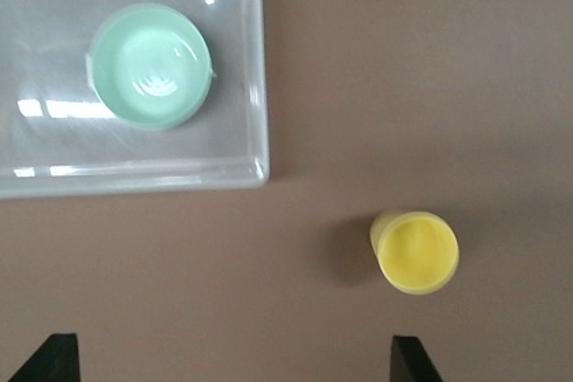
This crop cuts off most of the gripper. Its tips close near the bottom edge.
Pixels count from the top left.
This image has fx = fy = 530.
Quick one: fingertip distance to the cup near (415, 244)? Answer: 411 mm
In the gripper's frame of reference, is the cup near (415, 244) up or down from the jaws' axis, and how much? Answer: down by 49 mm
